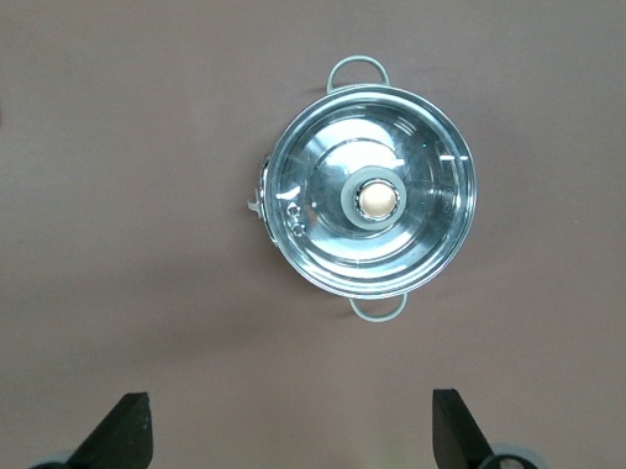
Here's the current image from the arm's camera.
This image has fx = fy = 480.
The estimated depth of the spot at (194, 411) from the camera is 72 cm.
The estimated depth of the spot at (487, 300) from the camera is 70 cm.
The estimated depth of the spot at (52, 410) from the camera is 72 cm.
The estimated depth of the spot at (79, 462) from the camera is 12 cm.
The estimated depth of the spot at (258, 68) from the camera is 64 cm.
The estimated depth of the spot at (477, 105) from the camera is 65 cm.
Along the camera's viewing axis, the spot at (356, 43) is 64 cm out.
